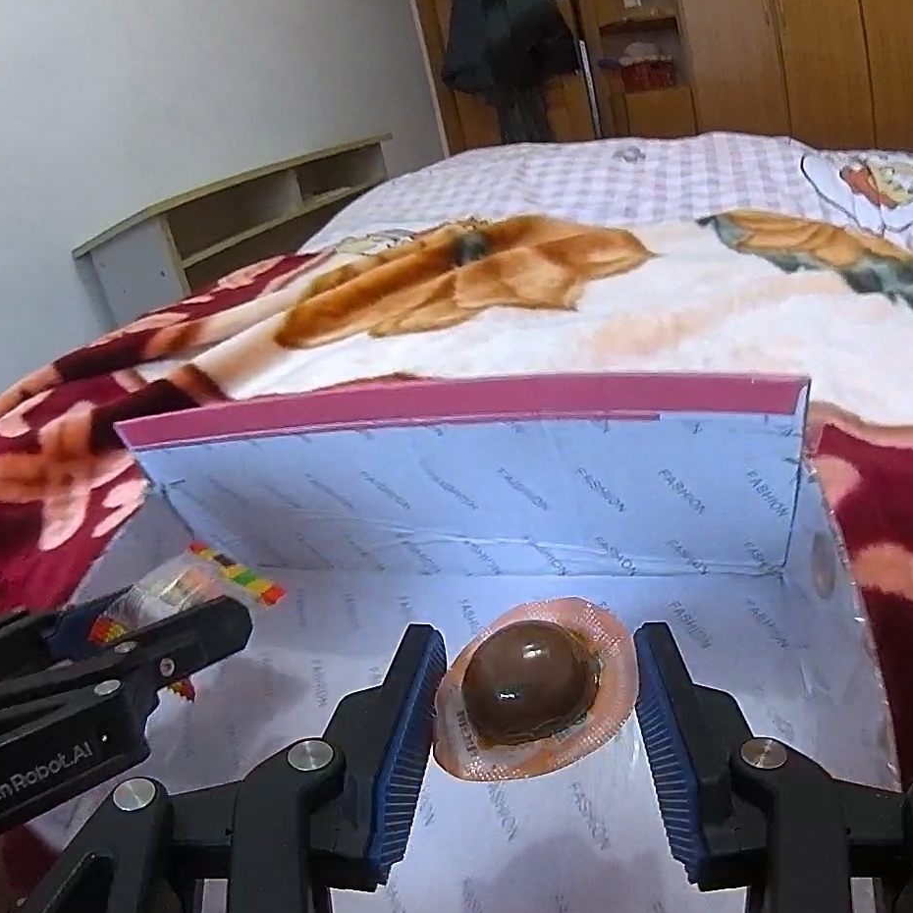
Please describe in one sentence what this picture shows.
Black gripper jaws with blue ridged pads are positioned on either side of a packaged brown domed item in an open box, with a bed covered by a patterned blanket behind it.
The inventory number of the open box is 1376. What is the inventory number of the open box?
The inventory number of the open box is 1376.
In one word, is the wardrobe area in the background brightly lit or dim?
Dim
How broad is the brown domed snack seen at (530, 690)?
27 mm
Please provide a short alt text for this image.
A robotic gripper reaches for a wrapped, brown, rounded item inside a white-lined box beside a bed.
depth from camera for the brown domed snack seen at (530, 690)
106 mm
